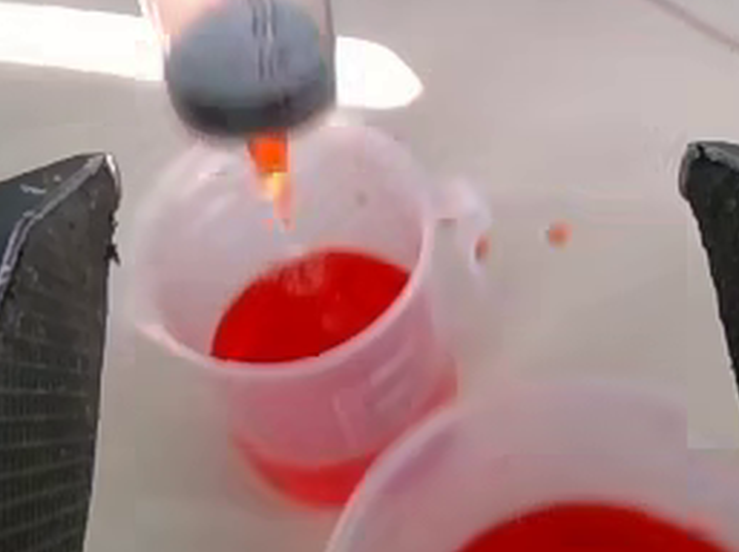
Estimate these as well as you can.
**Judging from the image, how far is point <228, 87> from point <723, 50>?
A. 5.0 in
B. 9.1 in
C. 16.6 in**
B

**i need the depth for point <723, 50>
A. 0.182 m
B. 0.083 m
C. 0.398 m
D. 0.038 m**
C

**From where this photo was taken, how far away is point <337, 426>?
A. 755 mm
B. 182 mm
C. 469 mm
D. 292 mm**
D

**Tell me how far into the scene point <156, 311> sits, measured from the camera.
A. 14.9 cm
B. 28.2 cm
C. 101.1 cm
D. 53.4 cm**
B

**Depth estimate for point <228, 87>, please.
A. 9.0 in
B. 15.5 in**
A

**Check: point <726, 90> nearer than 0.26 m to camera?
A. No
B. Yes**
A

